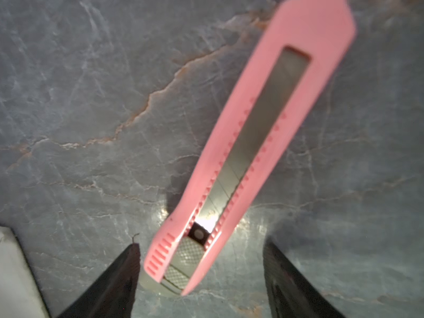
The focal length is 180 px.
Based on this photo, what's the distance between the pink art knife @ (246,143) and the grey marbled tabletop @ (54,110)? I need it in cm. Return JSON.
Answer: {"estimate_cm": 10.5}
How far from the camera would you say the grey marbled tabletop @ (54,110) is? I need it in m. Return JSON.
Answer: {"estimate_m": 0.092}
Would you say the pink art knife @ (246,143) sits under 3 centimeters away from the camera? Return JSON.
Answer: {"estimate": false}
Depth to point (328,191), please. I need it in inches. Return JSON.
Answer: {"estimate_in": 3.1}
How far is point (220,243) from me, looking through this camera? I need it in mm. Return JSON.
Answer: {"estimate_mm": 85}
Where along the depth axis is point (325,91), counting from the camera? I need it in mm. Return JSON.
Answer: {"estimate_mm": 65}
